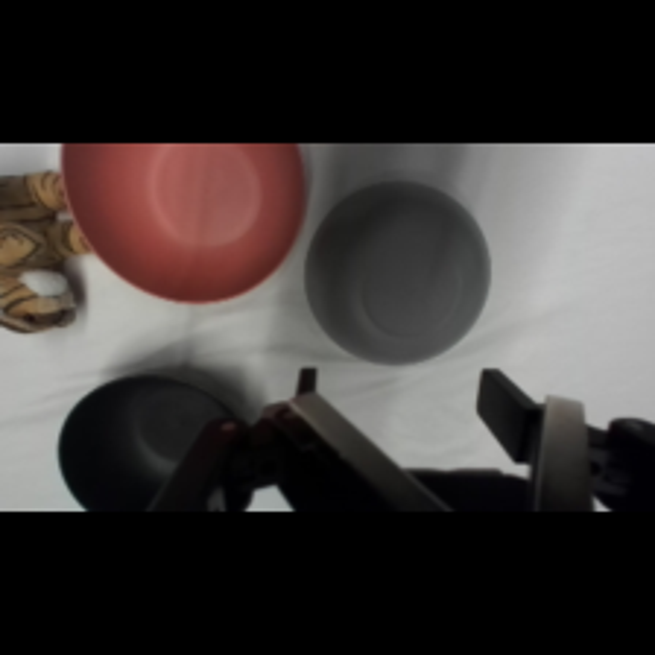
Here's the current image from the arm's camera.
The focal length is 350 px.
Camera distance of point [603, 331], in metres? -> The camera is 0.373 m from point [603, 331].
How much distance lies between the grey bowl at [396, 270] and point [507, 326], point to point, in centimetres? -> I'd say 16.3 cm.
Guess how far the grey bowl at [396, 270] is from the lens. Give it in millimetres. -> The camera is 276 mm from the grey bowl at [396, 270].
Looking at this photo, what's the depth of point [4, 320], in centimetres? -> Estimated at 28.6 cm.
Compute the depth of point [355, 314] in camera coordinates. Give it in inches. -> Roughly 11.4 in.
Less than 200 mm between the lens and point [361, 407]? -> No.
